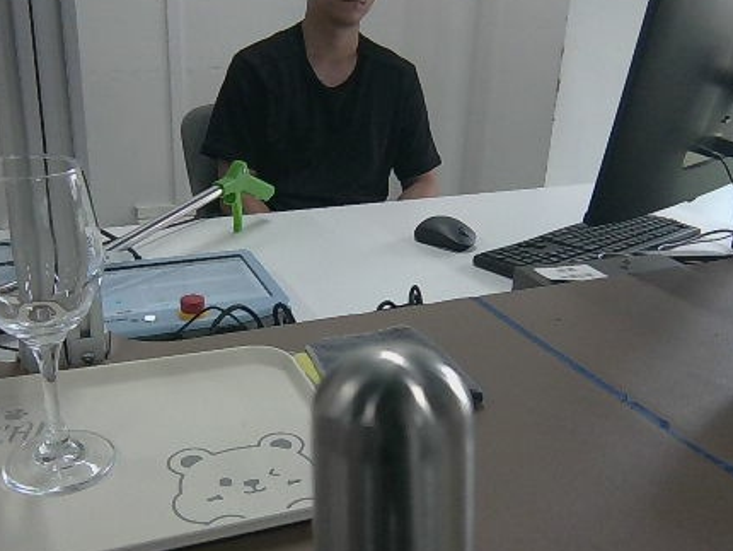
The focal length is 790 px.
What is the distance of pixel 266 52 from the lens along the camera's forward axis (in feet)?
5.74

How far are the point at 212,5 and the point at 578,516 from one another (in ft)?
7.70

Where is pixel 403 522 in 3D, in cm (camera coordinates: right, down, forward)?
(0.5, 3.1, 10.0)

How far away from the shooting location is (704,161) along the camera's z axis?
110.2 cm

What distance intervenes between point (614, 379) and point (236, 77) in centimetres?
128.8

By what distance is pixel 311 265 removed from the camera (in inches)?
47.13

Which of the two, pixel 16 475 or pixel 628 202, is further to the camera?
pixel 628 202

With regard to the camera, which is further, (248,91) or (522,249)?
(248,91)

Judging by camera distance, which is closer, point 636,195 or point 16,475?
point 16,475

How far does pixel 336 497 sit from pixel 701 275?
90.0 centimetres

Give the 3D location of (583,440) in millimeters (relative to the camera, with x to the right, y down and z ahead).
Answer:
(155, 118, 568)

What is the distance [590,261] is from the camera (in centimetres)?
107.8

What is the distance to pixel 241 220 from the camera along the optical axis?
1336mm

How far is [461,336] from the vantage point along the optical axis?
0.73 m

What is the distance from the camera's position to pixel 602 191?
3.089ft

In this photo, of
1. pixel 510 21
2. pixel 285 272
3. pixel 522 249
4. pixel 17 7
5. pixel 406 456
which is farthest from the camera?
pixel 510 21

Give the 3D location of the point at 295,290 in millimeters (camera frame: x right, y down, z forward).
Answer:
(-98, 21, 1094)

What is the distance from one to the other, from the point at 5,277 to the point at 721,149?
98.8 centimetres

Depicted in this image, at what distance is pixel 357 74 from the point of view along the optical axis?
1788 millimetres

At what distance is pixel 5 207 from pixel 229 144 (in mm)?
1349

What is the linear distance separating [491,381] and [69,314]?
13.50 inches

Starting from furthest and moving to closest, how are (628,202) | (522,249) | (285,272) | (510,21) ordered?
(510,21)
(522,249)
(285,272)
(628,202)

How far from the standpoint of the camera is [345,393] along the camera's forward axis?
4.07 inches
